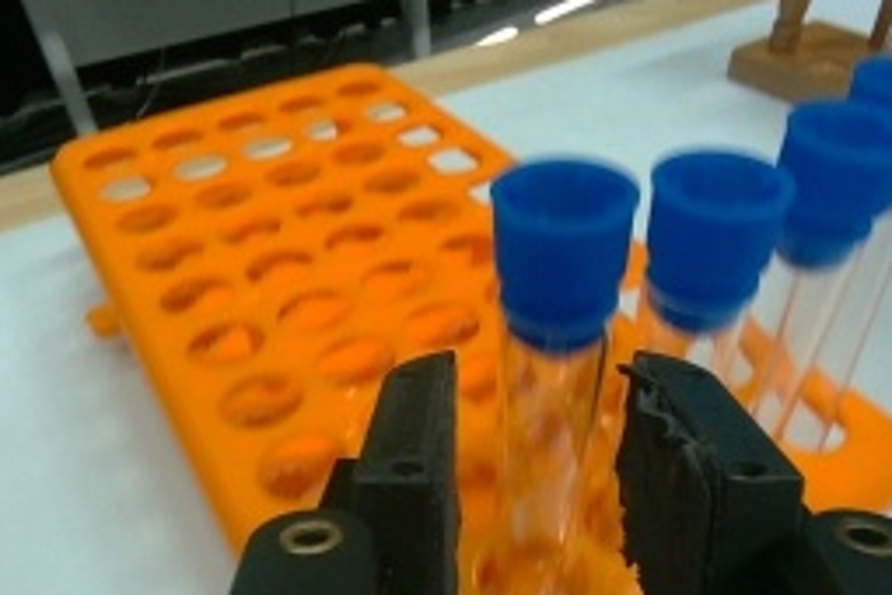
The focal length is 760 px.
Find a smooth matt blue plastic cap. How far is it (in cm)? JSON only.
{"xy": [561, 197], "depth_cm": 7.3}
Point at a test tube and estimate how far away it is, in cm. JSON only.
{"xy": [851, 145], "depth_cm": 10.0}
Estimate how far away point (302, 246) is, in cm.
20.6
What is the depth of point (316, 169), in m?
0.24
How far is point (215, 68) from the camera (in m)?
1.97
